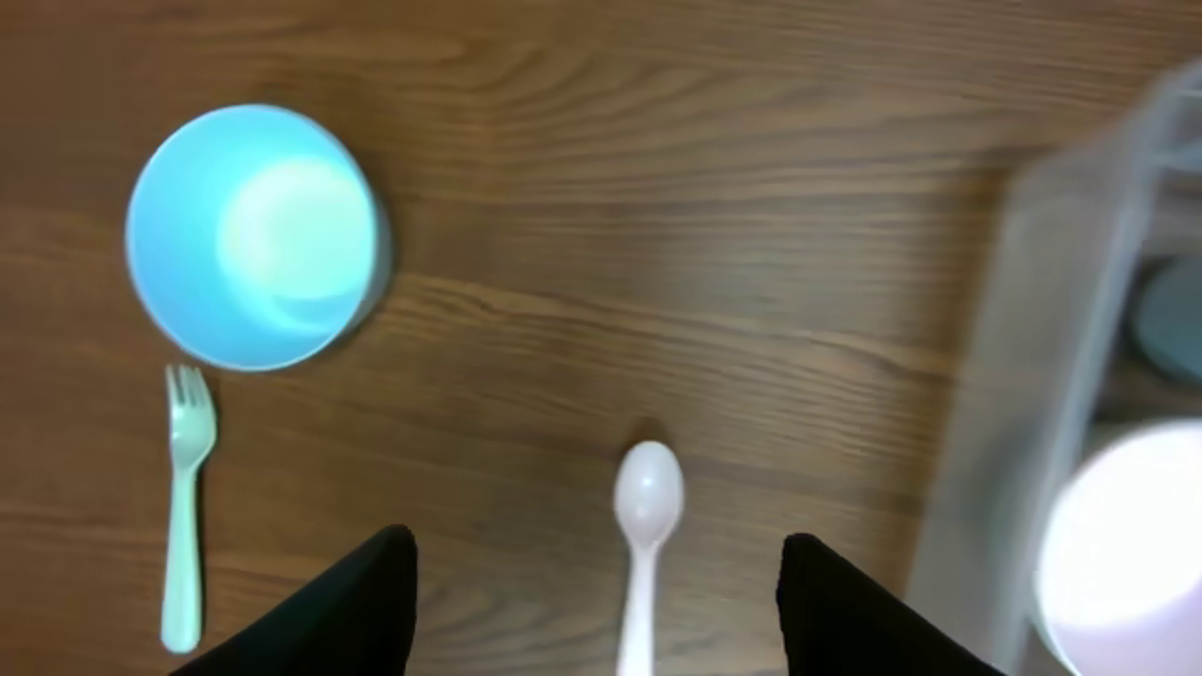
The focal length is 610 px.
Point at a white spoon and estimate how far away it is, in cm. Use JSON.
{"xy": [645, 517], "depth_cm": 30.3}
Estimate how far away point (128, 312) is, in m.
0.330
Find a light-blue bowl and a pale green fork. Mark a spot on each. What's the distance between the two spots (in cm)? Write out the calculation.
Light-blue bowl: at (254, 237), depth ≈ 31.9 cm
Pale green fork: at (183, 507), depth ≈ 32.6 cm
Difference in the image plane ≈ 15.1 cm
Depth difference = 32.6 - 31.9 = 0.7 cm
Straight-line distance = sqrt(difference in the image plane^2 + depth difference^2) = sqrt(15.1^2 + 0.7^2) = 15.1 cm
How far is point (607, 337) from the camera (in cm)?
30.9
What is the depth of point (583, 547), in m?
0.315
